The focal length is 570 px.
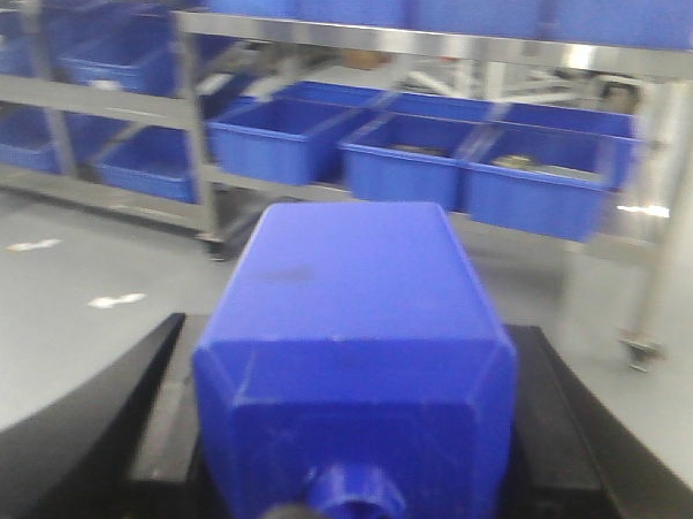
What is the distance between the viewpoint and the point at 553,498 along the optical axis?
0.075 m

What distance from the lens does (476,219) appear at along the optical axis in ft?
5.194

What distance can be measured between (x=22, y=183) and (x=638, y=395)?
255.4cm

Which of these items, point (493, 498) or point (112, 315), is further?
point (112, 315)

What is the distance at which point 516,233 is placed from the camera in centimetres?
154.0

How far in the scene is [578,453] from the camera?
80 millimetres

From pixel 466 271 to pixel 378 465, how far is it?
37mm

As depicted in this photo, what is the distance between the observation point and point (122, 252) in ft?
7.411

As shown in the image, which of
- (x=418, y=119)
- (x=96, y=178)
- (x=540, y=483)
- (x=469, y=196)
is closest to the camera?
(x=540, y=483)

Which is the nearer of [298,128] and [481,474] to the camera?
[481,474]

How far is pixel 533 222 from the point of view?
4.921 feet

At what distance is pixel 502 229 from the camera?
155.3 centimetres

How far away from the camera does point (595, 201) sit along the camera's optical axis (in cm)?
140.5

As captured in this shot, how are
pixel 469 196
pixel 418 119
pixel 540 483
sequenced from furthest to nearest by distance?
1. pixel 418 119
2. pixel 469 196
3. pixel 540 483

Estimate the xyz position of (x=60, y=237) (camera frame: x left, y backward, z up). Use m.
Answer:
(1.198, -2.381, 0.092)

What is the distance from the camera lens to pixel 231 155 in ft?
6.080

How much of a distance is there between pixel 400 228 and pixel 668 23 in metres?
1.321

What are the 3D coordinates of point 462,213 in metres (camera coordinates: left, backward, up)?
(-0.320, -1.587, 0.128)

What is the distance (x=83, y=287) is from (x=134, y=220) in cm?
46.0

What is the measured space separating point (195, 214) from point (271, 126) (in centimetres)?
45.7

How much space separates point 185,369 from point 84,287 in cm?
219.5

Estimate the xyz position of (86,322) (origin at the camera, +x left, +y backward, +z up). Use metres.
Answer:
(0.876, -1.931, -0.213)

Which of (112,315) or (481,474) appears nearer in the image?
(481,474)
